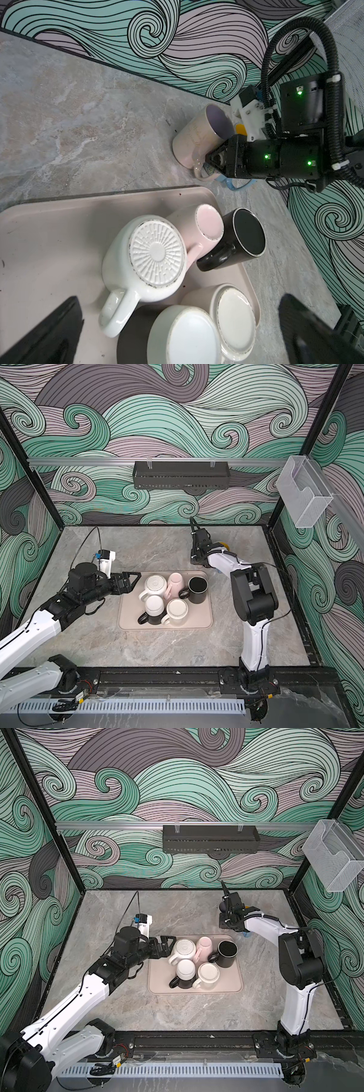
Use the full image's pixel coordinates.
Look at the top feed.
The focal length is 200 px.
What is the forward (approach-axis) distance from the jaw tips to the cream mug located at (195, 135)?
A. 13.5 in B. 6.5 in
A.
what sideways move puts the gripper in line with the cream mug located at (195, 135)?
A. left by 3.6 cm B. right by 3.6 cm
B.
